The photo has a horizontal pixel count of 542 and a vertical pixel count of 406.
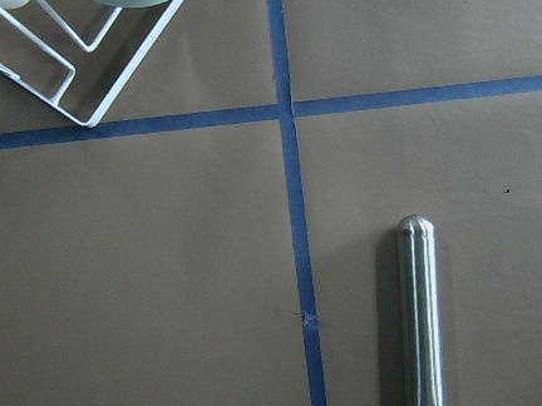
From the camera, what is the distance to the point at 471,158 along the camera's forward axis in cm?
37.0

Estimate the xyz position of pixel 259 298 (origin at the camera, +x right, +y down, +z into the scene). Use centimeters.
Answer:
(-0.7, 6.0, 36.7)

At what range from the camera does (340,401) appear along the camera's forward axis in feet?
1.214

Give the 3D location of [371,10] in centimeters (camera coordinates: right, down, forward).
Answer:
(6.4, -12.2, 36.5)

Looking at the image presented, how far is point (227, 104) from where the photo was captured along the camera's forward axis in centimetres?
36.3

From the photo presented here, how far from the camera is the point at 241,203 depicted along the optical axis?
36.5 centimetres

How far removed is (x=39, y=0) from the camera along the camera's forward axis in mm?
265

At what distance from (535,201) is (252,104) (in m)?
0.190

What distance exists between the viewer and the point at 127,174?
0.362 metres

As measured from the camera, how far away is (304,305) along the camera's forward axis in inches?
14.50

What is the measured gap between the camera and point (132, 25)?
35.8 cm

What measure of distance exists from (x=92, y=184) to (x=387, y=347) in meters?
0.210

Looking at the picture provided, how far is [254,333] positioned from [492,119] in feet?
0.665

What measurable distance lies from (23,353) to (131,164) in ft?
0.437

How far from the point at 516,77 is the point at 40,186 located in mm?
307

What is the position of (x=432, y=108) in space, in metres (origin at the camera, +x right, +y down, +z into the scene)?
(0.102, -0.060, 0.368)

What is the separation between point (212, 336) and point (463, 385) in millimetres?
161

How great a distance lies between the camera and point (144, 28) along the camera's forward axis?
14.12 inches
